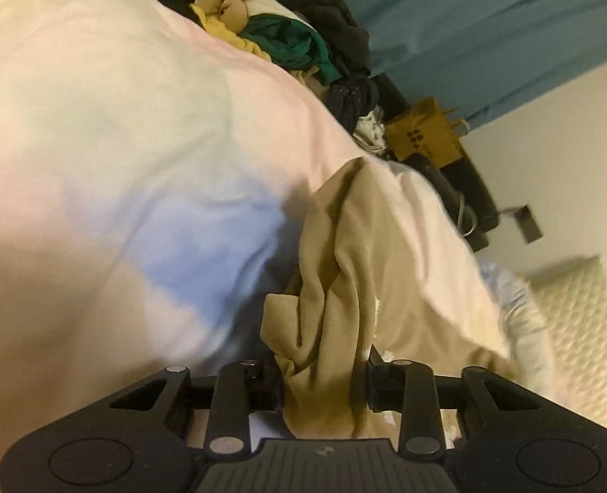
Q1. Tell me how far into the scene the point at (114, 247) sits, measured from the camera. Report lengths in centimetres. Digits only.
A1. 12.3

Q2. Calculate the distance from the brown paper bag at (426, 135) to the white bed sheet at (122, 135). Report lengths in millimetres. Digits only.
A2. 1329

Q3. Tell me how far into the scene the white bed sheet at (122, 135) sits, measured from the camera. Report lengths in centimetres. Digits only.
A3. 14.7

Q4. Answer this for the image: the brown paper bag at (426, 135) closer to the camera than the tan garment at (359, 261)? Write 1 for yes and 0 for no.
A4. 0

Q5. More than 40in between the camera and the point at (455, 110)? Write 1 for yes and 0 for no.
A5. 1

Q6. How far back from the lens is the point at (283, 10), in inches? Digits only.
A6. 26.1

